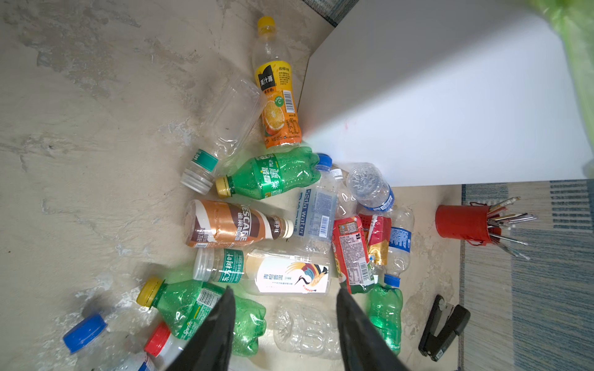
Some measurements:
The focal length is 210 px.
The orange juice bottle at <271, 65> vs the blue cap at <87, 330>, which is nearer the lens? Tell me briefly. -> the blue cap
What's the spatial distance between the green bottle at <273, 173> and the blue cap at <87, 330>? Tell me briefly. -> Close to 0.257m.
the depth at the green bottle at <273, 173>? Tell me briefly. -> The camera is 0.299m from the green bottle at <273, 173>.
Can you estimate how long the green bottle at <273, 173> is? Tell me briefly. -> Maybe 0.153m.
